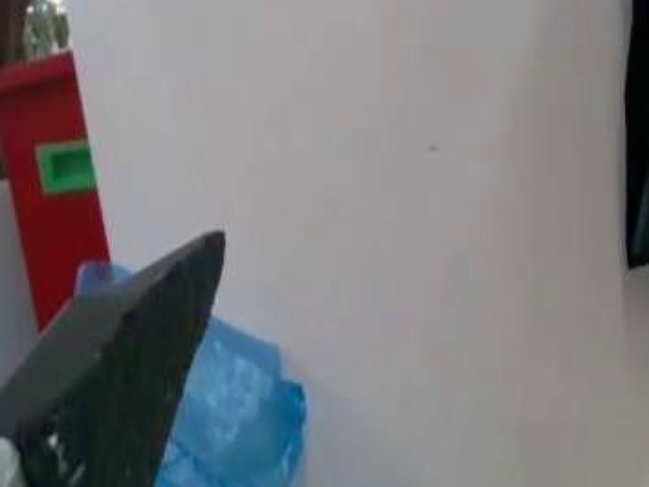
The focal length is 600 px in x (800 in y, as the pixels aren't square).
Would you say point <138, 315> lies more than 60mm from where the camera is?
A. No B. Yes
B
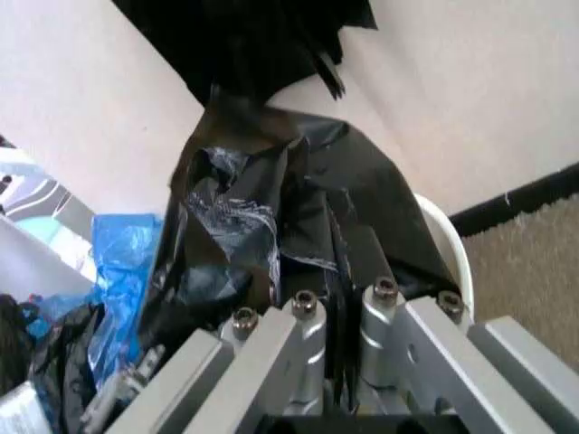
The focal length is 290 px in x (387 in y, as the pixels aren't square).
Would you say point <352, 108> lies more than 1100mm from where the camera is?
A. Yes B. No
B
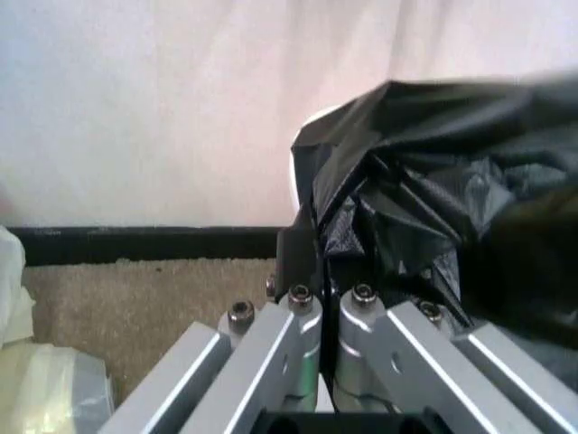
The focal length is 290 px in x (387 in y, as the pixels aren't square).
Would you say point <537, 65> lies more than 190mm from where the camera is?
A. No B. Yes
B
